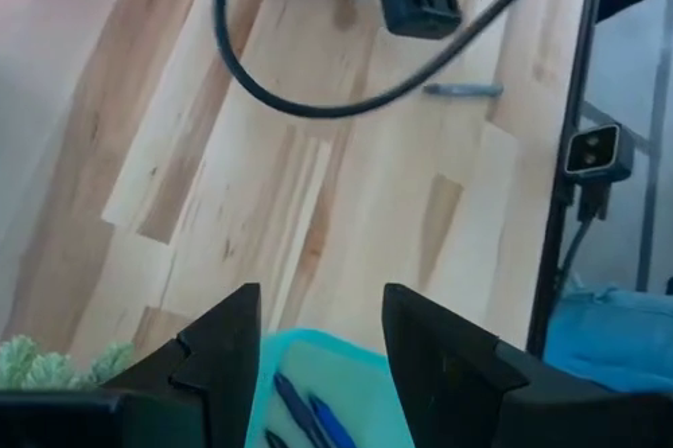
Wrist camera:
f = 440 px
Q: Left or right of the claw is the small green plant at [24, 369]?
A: left
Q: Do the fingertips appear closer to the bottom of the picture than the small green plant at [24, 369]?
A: no
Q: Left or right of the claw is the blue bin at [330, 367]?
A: right
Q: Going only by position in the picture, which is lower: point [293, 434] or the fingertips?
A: point [293, 434]
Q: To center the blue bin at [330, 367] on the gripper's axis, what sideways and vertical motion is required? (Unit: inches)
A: right: 0.7 inches, down: 5.6 inches
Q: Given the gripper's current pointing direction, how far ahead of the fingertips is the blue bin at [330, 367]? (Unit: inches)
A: about 6.4 inches
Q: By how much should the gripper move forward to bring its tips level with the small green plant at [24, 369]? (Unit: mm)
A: about 104 millimetres
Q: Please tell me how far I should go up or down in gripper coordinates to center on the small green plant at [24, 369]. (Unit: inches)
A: down: 4.0 inches
